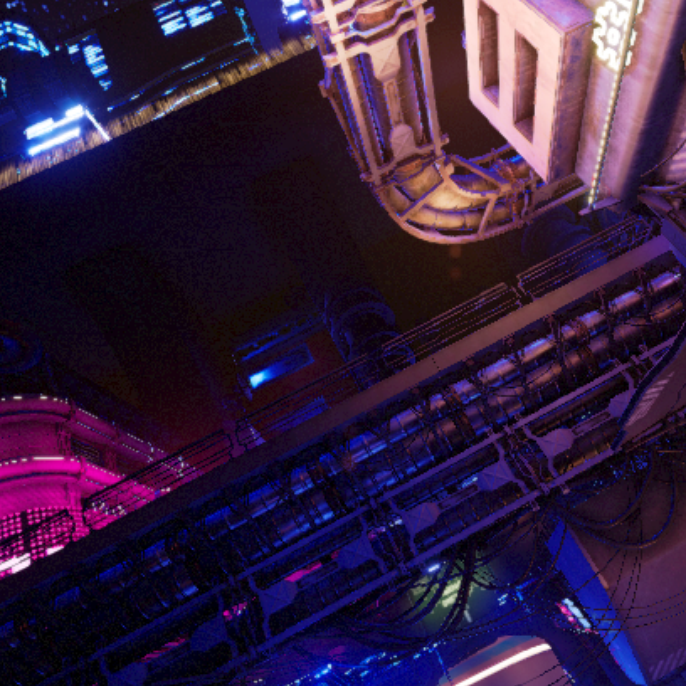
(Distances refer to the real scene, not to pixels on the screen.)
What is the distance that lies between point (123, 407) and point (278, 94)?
41.2 m

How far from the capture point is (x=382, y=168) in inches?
650

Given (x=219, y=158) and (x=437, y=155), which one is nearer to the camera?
(x=437, y=155)

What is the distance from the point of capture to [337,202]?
3047 inches

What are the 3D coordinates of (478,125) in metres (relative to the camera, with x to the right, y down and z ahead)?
(18.26, -28.89, 69.57)

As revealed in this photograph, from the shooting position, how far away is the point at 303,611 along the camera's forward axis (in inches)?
672

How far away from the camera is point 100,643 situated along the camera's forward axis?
17.8 metres

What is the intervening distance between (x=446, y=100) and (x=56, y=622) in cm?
6902

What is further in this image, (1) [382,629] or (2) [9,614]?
(2) [9,614]

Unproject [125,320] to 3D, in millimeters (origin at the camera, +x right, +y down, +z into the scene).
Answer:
(-26491, -2821, 71108)

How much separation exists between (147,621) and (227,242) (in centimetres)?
6232

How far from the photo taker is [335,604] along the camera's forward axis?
16381mm

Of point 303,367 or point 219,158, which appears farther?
point 303,367

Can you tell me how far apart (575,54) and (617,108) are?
114 cm

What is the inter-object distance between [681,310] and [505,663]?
204 feet

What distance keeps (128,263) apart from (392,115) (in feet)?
202

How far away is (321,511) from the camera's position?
18232 mm

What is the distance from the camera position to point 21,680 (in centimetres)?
1854

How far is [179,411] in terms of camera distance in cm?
7066

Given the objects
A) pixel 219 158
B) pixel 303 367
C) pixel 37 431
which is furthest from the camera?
pixel 303 367

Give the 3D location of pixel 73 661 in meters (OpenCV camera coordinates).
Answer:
(-8.22, 9.92, 18.00)

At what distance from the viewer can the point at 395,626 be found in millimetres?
16224

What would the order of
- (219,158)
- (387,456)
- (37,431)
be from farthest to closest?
1. (219,158)
2. (37,431)
3. (387,456)
